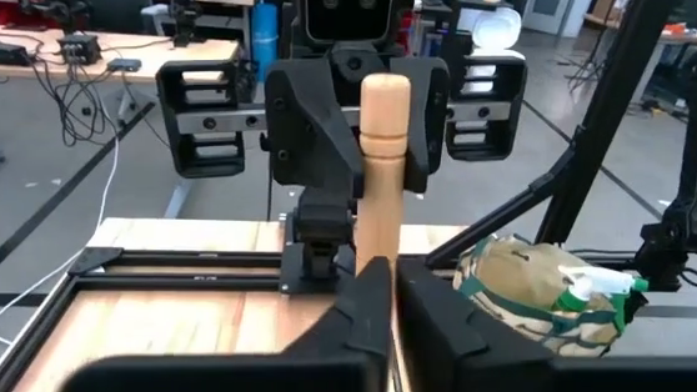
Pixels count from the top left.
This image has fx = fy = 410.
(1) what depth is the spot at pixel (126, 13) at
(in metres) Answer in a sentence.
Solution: Along the camera's viewing axis, the spot at pixel (126, 13) is 2.77 m out.
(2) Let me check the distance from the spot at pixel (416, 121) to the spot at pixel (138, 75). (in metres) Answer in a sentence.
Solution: The 3D distance between the spot at pixel (416, 121) and the spot at pixel (138, 75) comes to 1.88 m.
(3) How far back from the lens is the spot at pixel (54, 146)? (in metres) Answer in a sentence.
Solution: The distance from the camera to the spot at pixel (54, 146) is 2.79 m.
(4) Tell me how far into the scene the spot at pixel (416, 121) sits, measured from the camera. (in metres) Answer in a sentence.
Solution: The camera sees the spot at pixel (416, 121) at a depth of 0.16 m.
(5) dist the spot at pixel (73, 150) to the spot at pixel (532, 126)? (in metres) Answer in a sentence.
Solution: The estimated distance from the spot at pixel (532, 126) to the spot at pixel (73, 150) is 3.77 m.
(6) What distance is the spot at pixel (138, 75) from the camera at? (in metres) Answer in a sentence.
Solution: The estimated depth of the spot at pixel (138, 75) from the camera is 1.73 m.
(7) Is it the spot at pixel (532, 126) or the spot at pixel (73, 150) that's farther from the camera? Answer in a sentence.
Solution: Of the spot at pixel (532, 126) and the spot at pixel (73, 150), the more distant from the viewpoint is the spot at pixel (532, 126).
